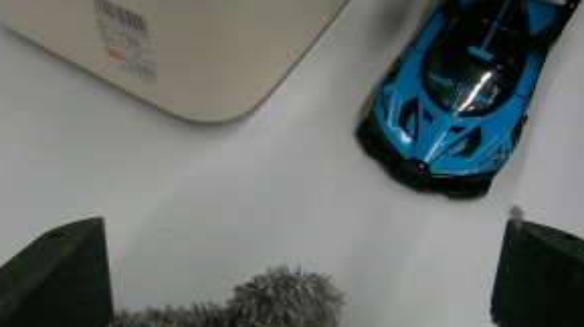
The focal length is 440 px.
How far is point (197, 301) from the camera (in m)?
0.175
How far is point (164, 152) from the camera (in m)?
0.209
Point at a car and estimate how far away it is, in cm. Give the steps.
Position in the image: (439, 130)
Endpoints: (410, 45), (526, 106)
Apparent size = sqrt((526 - 410)^2 + (106 - 45)^2) = 131 px
Real size ≈ 6.3 cm
Distance = focal length * real size / apparent size = 440 * 6.3 / 131 = 21.2 cm
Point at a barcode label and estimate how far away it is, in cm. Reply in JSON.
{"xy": [110, 11], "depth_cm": 17.2}
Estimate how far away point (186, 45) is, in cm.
16.7
